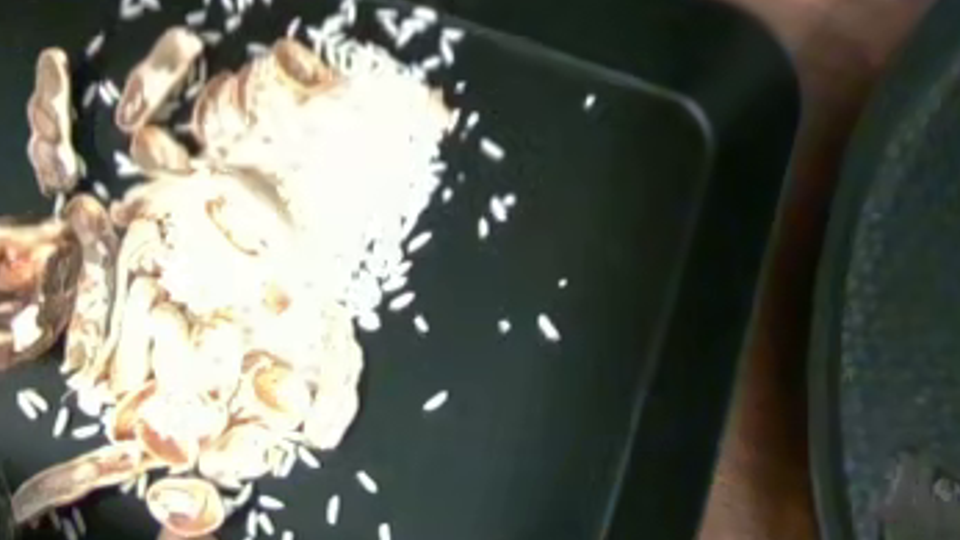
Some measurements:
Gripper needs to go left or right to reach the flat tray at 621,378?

Right

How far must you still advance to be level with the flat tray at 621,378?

4.6 in

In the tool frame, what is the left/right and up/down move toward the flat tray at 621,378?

Right 1.7 in / down 3.0 in

